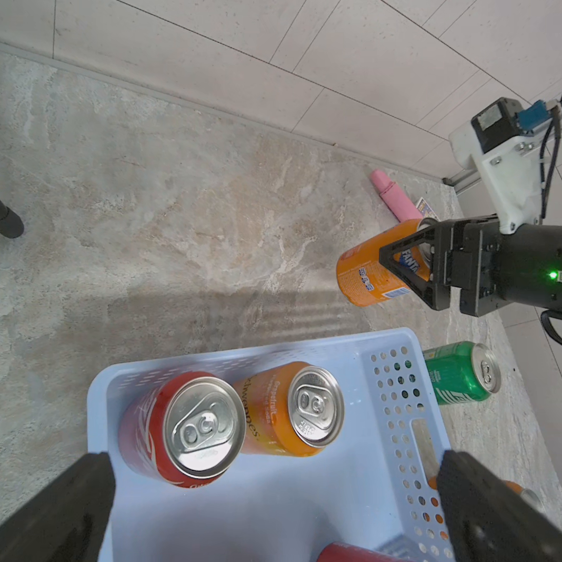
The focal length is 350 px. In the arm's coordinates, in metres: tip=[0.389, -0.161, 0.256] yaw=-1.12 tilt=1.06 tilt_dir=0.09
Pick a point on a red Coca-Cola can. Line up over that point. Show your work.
Red Coca-Cola can: pixel (182, 430)
Spot straight below the gripper: (143, 464)
Gap right in the image ≈ 0.015 m
Gap up in the image ≈ 0.016 m
Image right, in the arm's axes = (cos(yaw), sin(yaw)) = (cos(-1.12), sin(-1.12)) = (0.436, -0.900)
Image up, in the arm's axes = (-sin(yaw), cos(yaw)) = (0.900, 0.436)
Move = gap right × image right + gap up × image up = 0.015 × (0.436, -0.900) + 0.016 × (0.900, 0.436) = (0.021, -0.007) m
Goal = tip + move = (0.389, -0.161) + (0.021, -0.007) = (0.410, -0.168) m
Distance to move = √(0.021² + (-0.007)²) = 0.022 m
Lined up before moving (within 0.02 m)? 0.022 ≥ 0.02, so no
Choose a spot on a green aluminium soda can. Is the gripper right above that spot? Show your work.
Green aluminium soda can: pixel (462, 364)
Spot straight below the gripper: (143, 464)
Gap right in the image ≈ 0.324 m
Gap up in the image ≈ 0.089 m
Image right, in the arm's axes = (cos(yaw), sin(yaw)) = (cos(-1.12), sin(-1.12)) = (0.436, -0.900)
Image up, in the arm's axes = (-sin(yaw), cos(yaw)) = (0.900, 0.436)
Move = gap right × image right + gap up × image up = 0.324 × (0.436, -0.900) + 0.089 × (0.900, 0.436) = (0.221, -0.253) m
Goal = tip + move = (0.389, -0.161) + (0.221, -0.253) = (0.610, -0.414) m
Distance to move = √(0.221² + (-0.253)²) = 0.336 m
Lined up (within 0.02 m)? 0.336 ≥ 0.02, so no
